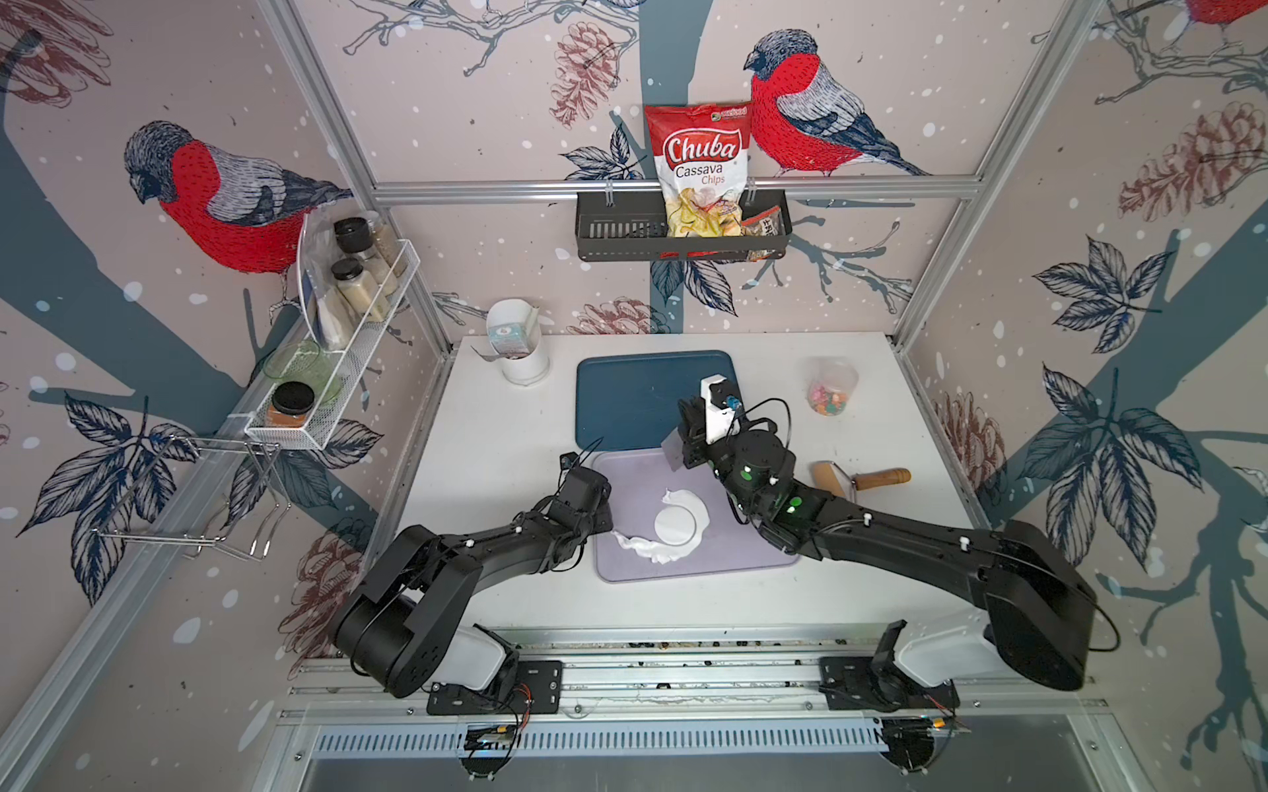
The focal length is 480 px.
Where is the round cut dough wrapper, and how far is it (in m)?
(675, 525), 0.911 m
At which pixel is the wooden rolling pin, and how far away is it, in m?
(829, 478), 0.956 m
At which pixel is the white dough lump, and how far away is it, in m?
(662, 552), 0.868 m
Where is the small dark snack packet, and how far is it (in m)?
(769, 222), 0.871 m
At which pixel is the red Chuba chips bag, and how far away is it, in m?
(700, 150), 0.806 m
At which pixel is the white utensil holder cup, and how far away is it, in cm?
(529, 369), 112.1 cm
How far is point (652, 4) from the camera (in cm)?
75.4
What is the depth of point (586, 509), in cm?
73.9
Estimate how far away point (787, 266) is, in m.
1.143
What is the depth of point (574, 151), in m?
0.925
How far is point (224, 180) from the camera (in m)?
0.659
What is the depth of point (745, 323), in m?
1.247
